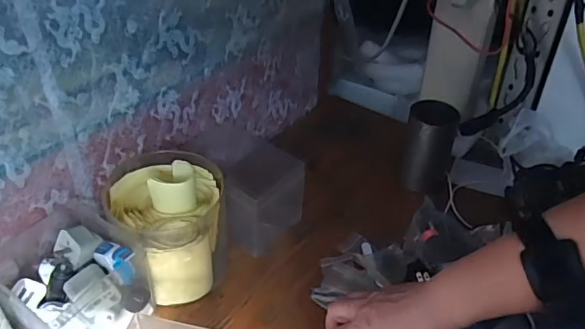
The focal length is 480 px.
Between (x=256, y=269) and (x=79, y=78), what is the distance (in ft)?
0.93

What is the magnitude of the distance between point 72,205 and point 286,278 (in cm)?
24.9

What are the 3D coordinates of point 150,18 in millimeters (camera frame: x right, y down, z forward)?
(-149, -153, 507)

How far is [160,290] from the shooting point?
0.51 meters

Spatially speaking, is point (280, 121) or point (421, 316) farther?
point (280, 121)

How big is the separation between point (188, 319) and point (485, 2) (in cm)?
54.0

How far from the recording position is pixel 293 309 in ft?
1.75

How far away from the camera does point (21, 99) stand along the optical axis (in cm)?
42.8

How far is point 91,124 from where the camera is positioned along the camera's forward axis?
1.618 feet

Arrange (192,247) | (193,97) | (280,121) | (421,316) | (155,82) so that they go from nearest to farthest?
1. (421,316)
2. (192,247)
3. (155,82)
4. (193,97)
5. (280,121)

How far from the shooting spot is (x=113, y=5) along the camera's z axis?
46.8 cm

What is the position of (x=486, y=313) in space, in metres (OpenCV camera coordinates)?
(0.146, 0.112, 0.364)

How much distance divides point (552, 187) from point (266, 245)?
1.249 feet

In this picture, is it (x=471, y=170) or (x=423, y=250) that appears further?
(x=471, y=170)

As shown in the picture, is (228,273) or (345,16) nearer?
(228,273)

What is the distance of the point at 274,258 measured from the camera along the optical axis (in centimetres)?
58.5

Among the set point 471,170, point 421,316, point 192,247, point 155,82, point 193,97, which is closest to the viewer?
point 421,316

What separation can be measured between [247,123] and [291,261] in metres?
0.22

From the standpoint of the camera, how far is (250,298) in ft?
1.77

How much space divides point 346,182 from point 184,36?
0.29 meters

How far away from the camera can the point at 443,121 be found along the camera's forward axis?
0.64 m

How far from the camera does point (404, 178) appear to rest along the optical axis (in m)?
0.68

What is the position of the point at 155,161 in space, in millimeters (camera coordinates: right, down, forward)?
(-158, -4, 558)
